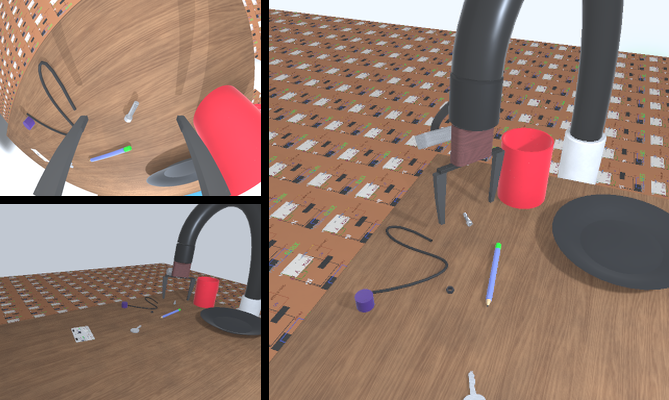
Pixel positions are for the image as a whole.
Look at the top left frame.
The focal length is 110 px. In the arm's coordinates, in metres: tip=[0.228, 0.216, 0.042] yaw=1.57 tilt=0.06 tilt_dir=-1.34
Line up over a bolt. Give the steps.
Bolt: at (131, 112)
Going straight down, the gripper lands at: (133, 112)
Offset right in the image: about -0.001 m
Offset up in the image: about 0.000 m
Image right, in the arm's axes = (cos(yaw), sin(yaw)) = (cos(1.57), sin(1.57)) = (0.001, 1.000)
Image up, in the arm's axes = (-sin(yaw), cos(yaw)) = (-1.000, 0.001)
Move = offset right * image right + offset up * image up = -0.001 * (0.001, 1.000) + 0.000 * (-1.000, 0.001) = (0.000, -0.001) m
Target = tip + move = (0.228, 0.216) + (0.000, -0.001) = (0.228, 0.215) m
Length of the move = sqrt(0.000^2 + (-0.001)^2) = 0.001 m
Lined up before the move (within 0.02 m)? 0.001 < 0.02, so yes
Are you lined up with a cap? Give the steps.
Cap: at (29, 123)
Going straight down, the gripper lands at: (133, 112)
Offset right in the image: about -0.212 m
Offset up in the image: about -0.045 m
Image right, in the arm's axes = (cos(yaw), sin(yaw)) = (cos(1.57), sin(1.57)) = (0.001, 1.000)
Image up, in the arm's axes = (-sin(yaw), cos(yaw)) = (-1.000, 0.001)
Move = offset right * image right + offset up * image up = -0.212 * (0.001, 1.000) + (-0.045) * (-1.000, 0.001) = (0.045, -0.212) m
Target = tip + move = (0.228, 0.216) + (0.045, -0.212) = (0.273, 0.004) m
Length of the move = sqrt(0.045^2 + (-0.212)^2) = 0.217 m
Lined up (within 0.02 m)? 0.217 >= 0.02, so no
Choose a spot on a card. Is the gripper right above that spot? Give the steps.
Card: at (40, 155)
Going straight down, the gripper lands at: (133, 112)
Offset right in the image: about -0.360 m
Offset up in the image: about -0.261 m
Image right, in the arm's axes = (cos(yaw), sin(yaw)) = (cos(1.57), sin(1.57)) = (0.001, 1.000)
Image up, in the arm's axes = (-sin(yaw), cos(yaw)) = (-1.000, 0.001)
Move = offset right * image right + offset up * image up = -0.360 * (0.001, 1.000) + (-0.261) * (-1.000, 0.001) = (0.261, -0.360) m
Target = tip + move = (0.228, 0.216) + (0.261, -0.360) = (0.489, -0.144) m
Length of the move = sqrt(0.261^2 + (-0.360)^2) = 0.445 m
Lined up (within 0.02 m)? 0.445 >= 0.02, so no
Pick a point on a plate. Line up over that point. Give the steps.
Plate: at (174, 175)
Going straight down, the gripper lands at: (133, 112)
Offset right in the image: about 0.122 m
Offset up in the image: about -0.239 m
Image right, in the arm's axes = (cos(yaw), sin(yaw)) = (cos(1.57), sin(1.57)) = (0.001, 1.000)
Image up, in the arm's axes = (-sin(yaw), cos(yaw)) = (-1.000, 0.001)
Move = offset right * image right + offset up * image up = 0.122 * (0.001, 1.000) + (-0.239) * (-1.000, 0.001) = (0.239, 0.122) m
Target = tip + move = (0.228, 0.216) + (0.239, 0.122) = (0.467, 0.338) m
Length of the move = sqrt(0.239^2 + 0.122^2) = 0.268 m
Lined up before the move (within 0.02 m)? 0.268 >= 0.02, so no
